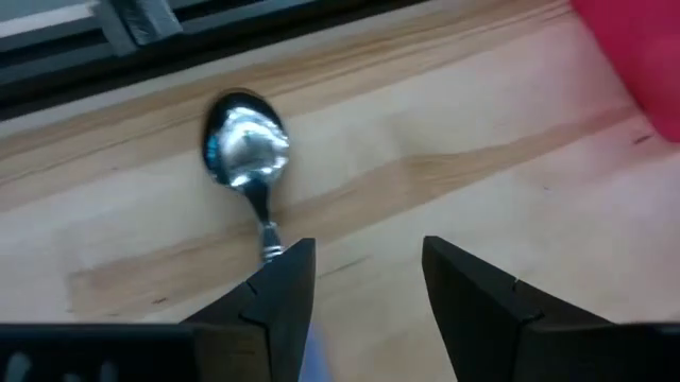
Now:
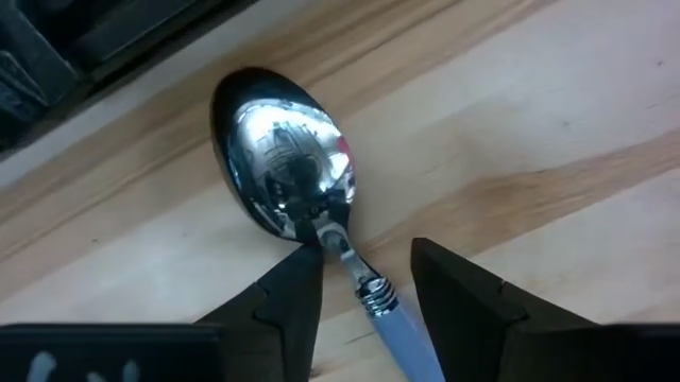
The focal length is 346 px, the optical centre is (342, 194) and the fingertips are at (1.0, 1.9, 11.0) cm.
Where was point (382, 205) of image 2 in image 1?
[325, 168]
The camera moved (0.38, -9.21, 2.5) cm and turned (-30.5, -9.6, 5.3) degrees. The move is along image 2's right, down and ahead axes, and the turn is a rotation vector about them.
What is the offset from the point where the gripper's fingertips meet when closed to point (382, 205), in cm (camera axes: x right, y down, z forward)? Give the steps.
Match in image 1: (325, 168)
Lens distortion: small
Corrected for the turn = (325, 168) rotated by (30.5, 9.6, -5.3) degrees = (374, -48)
Disparity in y = -48 − 205 = -253 px
Pixels from centre = -48 − 194 = -242 px
Depth = (focal length × move down − pixels from centre × move ahead) / disparity = (346 × (-9.21) − (-242) × 2.5) / (-253) = (-3186.66 − (-605)) / (-253) = -2581.66 / (-253) = 10.2 cm
Right of the camera = (x − centre x) × depth / focal length = (382 − 342) × 10.2 / 346 = 1.2 cm
Down from the camera = (y − centre y) × depth / focal length = (205 − 194) × 10.2 / 346 = 0.3 cm
From the fingertips = (right, down, depth) − fingertips = (1.2, 0.3, 10.2) − (1.0, 1.9, 11.0) = (0.2, -1.6, -0.8) cm
Is that point where the fingertips would close? maybe
